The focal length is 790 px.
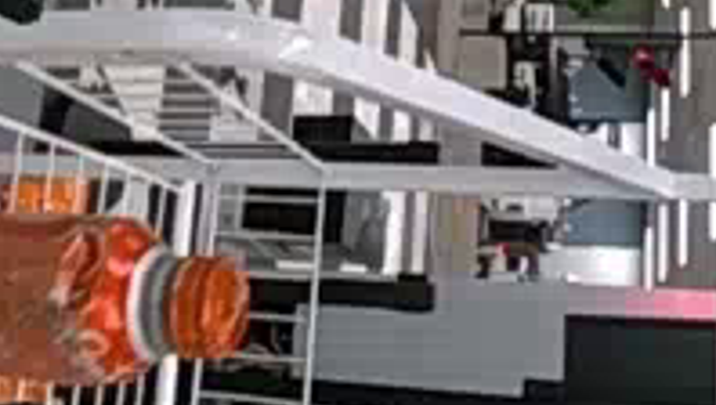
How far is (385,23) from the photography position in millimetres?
4773

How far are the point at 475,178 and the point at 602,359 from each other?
98.2cm

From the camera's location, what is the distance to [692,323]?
4.375ft

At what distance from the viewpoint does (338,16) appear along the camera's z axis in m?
3.87

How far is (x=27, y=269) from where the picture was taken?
275 mm

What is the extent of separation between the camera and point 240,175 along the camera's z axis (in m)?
0.52

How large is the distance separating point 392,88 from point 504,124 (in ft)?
0.23

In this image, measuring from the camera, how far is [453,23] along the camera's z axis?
650.2 cm

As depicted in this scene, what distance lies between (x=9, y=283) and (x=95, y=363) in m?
0.04

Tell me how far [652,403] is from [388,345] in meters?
0.72

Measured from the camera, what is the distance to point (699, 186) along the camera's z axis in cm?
44.7

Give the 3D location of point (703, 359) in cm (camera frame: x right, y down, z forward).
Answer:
(58.0, 26.5, 131.3)

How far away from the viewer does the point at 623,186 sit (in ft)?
1.47

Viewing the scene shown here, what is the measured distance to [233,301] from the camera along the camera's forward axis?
0.938 ft

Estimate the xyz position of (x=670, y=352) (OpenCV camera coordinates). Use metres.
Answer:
(0.532, 0.256, 1.330)

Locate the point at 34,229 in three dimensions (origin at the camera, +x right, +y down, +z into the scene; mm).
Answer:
(-119, 10, 286)

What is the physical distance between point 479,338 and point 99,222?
1.62 m
